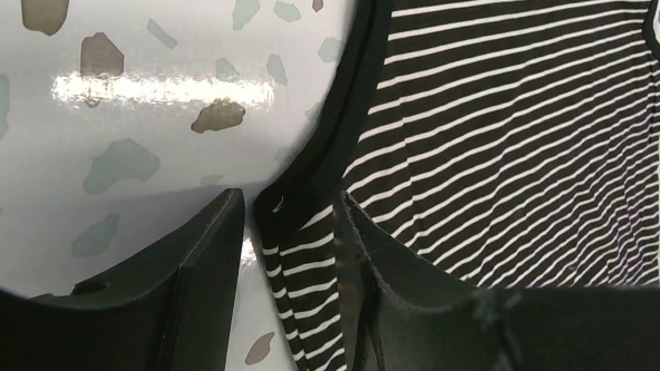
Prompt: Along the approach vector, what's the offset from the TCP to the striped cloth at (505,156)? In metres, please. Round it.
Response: To be level with the striped cloth at (505,156), the gripper must still advance 0.07 m.

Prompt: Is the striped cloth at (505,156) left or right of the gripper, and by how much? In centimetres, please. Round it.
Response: The off-center distance of the striped cloth at (505,156) from the gripper centerline is 12 cm to the right.

